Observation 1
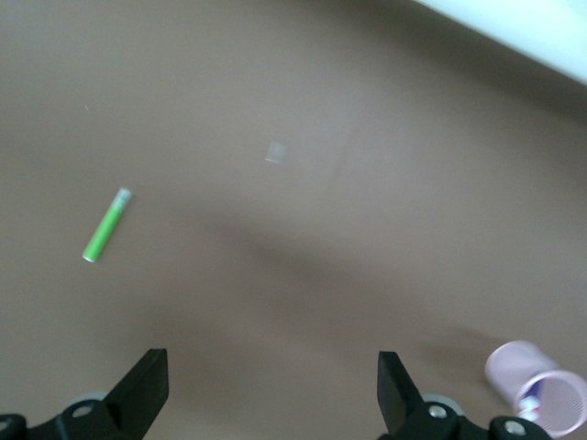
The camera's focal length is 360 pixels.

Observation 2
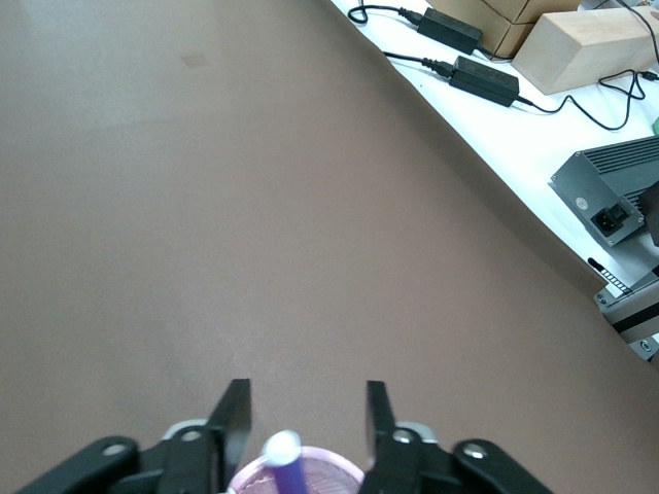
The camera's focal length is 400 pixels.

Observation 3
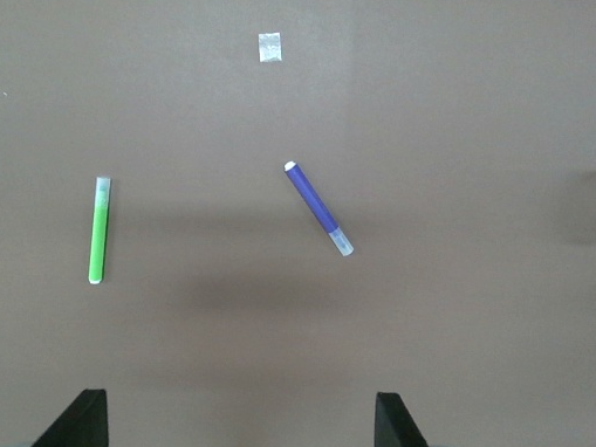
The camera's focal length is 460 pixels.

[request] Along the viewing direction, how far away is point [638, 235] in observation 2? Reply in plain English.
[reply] 45.9 cm.
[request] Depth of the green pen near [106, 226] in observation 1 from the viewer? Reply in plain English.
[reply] The depth is 56.4 cm.
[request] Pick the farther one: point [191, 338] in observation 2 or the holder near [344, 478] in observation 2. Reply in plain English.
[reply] Farther: point [191, 338] in observation 2
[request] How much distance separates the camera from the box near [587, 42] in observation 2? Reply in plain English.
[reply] It's 58.9 cm away.
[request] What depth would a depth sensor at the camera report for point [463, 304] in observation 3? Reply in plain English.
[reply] 58.9 cm.
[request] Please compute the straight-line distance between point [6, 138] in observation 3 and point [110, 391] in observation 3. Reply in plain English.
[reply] About 34.5 cm apart.
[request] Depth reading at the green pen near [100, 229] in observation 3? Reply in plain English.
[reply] Depth: 53.2 cm.
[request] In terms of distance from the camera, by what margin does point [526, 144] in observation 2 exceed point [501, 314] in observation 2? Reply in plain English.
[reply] Something like 17.2 cm.
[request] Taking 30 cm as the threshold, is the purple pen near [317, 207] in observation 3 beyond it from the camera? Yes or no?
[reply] yes
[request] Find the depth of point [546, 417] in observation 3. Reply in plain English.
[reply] 63.6 cm or so.
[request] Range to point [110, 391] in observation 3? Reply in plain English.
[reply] The depth is 58.8 cm.
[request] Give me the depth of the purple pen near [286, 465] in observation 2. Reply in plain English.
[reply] Close to 14.3 cm.
